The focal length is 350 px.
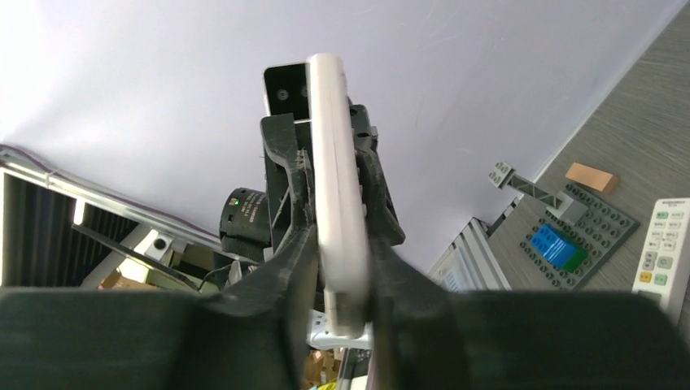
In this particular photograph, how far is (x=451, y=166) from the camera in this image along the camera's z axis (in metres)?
0.672

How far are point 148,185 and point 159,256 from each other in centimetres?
14.8

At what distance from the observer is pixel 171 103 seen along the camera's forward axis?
0.635 meters

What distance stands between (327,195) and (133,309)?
93 mm

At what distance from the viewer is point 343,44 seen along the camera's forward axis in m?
0.570

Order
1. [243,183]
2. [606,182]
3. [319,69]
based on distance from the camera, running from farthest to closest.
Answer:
[243,183], [606,182], [319,69]

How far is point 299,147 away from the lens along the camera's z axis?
20.3 cm

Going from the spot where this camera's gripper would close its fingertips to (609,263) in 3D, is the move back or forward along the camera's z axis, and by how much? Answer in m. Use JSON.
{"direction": "forward", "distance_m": 0.273}

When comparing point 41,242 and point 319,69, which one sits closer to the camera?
point 319,69

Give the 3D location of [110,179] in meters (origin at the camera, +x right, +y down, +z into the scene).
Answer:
(-0.486, -0.035, 0.716)

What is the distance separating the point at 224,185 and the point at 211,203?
5.4 cm

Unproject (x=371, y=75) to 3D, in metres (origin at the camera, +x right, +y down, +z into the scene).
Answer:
(0.041, -0.205, 0.593)

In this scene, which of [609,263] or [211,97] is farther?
[211,97]

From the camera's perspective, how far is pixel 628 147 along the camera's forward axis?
0.462 meters

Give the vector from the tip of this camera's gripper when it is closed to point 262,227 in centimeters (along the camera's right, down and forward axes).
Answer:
(-6.6, 0.8, 13.8)

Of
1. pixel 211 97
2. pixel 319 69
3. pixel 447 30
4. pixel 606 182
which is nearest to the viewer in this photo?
pixel 319 69

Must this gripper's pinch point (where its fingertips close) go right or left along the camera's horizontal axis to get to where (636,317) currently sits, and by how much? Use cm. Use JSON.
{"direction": "right", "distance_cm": 3.1}

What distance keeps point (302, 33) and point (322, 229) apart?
52.8cm

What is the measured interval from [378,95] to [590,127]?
33.6 centimetres

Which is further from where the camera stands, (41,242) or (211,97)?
(41,242)

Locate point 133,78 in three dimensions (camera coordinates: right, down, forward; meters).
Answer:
(-0.376, -0.208, 0.615)

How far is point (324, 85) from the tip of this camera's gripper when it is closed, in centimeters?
6.6

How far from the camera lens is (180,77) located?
61.1 centimetres

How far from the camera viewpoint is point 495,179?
46.1cm

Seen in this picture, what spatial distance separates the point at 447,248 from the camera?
0.775 metres

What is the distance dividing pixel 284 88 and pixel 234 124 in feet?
1.407

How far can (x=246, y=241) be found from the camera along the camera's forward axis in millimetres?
295
